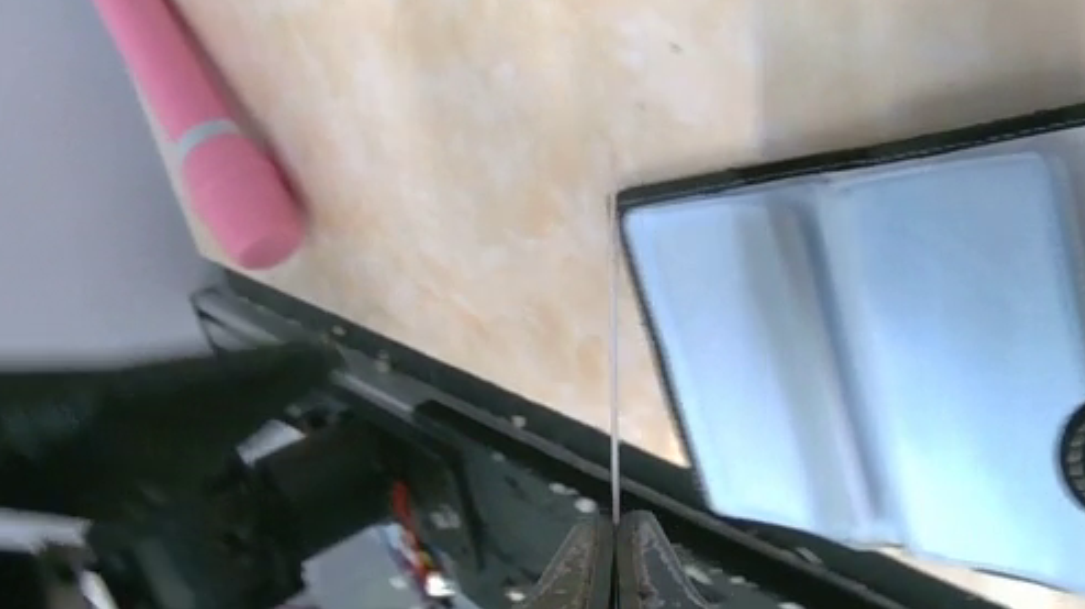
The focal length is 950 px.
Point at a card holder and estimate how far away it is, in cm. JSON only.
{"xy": [763, 247], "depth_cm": 23.2}
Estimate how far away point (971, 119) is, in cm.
18.6
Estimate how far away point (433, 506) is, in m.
0.489
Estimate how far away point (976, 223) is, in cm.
18.5
